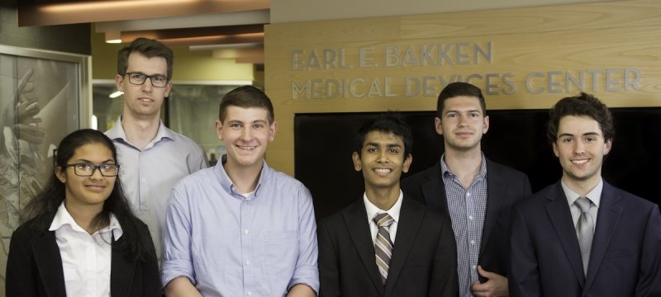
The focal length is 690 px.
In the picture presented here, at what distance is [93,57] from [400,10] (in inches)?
230

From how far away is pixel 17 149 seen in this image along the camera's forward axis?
233 inches

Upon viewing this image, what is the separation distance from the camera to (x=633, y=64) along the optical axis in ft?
11.3

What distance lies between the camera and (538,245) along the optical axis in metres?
2.70

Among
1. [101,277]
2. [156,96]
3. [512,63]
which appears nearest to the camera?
[101,277]

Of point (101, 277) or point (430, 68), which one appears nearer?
point (101, 277)

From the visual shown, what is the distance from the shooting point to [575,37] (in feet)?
11.6

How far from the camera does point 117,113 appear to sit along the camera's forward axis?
927 centimetres

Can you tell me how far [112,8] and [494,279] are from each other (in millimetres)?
4117

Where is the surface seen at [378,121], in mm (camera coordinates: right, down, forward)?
(205, -114, 2922)

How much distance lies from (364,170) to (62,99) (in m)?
4.48

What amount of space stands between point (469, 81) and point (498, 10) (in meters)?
0.41

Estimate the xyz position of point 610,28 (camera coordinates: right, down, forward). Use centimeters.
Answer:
(142, -61, 348)

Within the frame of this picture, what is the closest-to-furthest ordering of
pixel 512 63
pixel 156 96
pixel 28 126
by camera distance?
pixel 156 96 → pixel 512 63 → pixel 28 126

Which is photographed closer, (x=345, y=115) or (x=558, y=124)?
(x=558, y=124)

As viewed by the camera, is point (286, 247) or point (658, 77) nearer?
point (286, 247)

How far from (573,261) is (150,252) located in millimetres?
1623

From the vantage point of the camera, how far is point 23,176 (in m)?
5.96

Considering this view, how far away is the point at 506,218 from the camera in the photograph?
294 cm

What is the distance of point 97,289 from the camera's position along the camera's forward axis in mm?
2496

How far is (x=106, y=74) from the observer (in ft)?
28.9

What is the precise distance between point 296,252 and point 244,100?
638 millimetres

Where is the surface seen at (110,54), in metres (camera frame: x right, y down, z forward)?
(-2.80, -1.20, 8.75)
